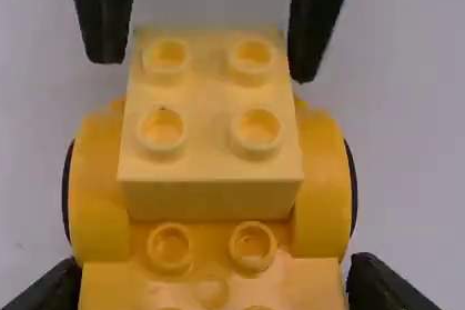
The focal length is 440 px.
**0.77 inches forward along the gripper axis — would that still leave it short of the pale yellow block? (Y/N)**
N

